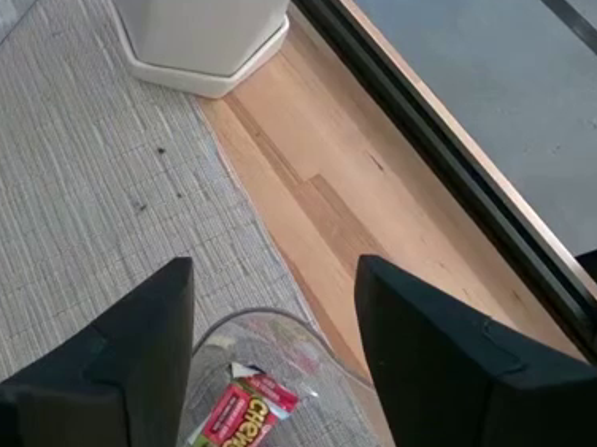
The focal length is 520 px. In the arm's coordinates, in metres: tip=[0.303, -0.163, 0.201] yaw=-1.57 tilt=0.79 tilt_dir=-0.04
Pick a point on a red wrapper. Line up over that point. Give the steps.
Red wrapper: at (242, 417)
Going straight down, the gripper lands at: (228, 370)
Error right in the image: about 0.006 m
Error up in the image: about -0.025 m
Image right, in the arm's axes = (cos(yaw), sin(yaw)) = (cos(-1.57), sin(-1.57)) = (0.001, -1.000)
Image up, in the arm's axes = (-sin(yaw), cos(yaw)) = (1.000, 0.001)
Move = error right * image right + error up * image up = 0.006 * (0.001, -1.000) + (-0.025) * (1.000, 0.001) = (-0.025, -0.006) m
Target = tip + move = (0.303, -0.163) + (-0.025, -0.006) = (0.278, -0.169) m
Length of the move = sqrt((-0.025)^2 + (-0.006)^2) = 0.026 m
Lined up before moving (within 0.02 m)? 0.026 >= 0.02, so no
